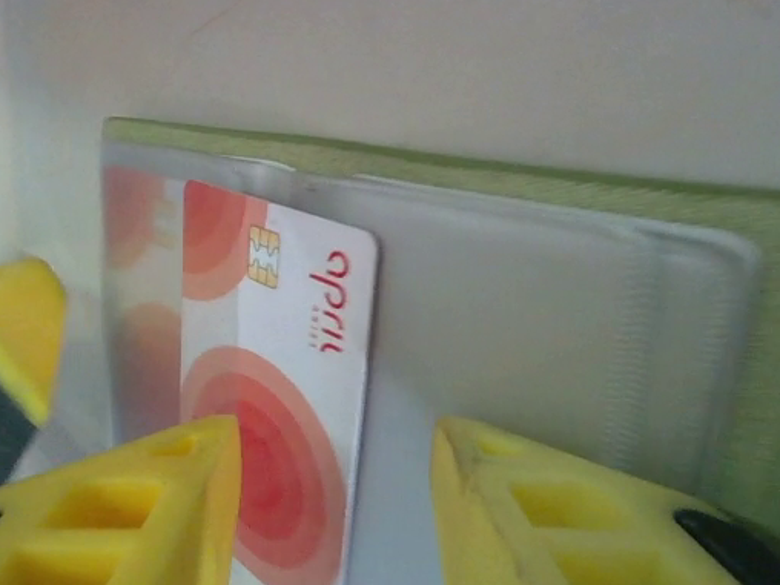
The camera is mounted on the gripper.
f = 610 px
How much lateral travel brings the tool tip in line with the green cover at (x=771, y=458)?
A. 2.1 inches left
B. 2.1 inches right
B.
